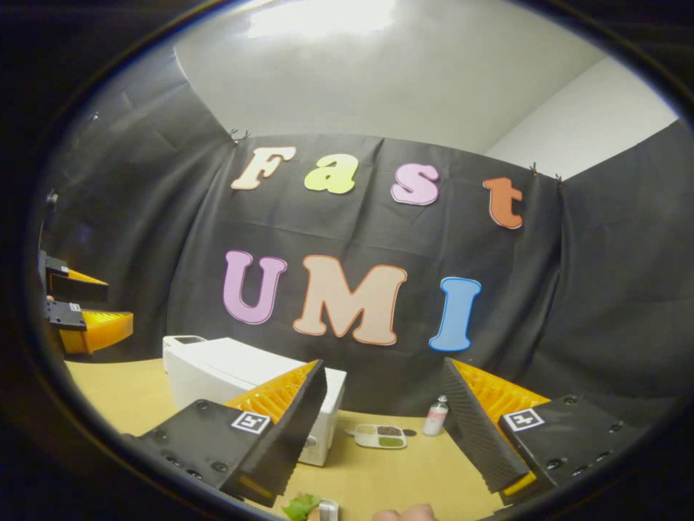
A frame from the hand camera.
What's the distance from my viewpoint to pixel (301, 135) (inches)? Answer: about 41.6 in
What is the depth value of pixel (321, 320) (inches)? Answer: about 31.1 in
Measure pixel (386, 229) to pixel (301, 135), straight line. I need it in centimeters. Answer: about 76.7 cm
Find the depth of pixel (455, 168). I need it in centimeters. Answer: about 89.5 cm
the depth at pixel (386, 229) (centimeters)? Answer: about 85.6 cm
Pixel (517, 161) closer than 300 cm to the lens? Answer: yep
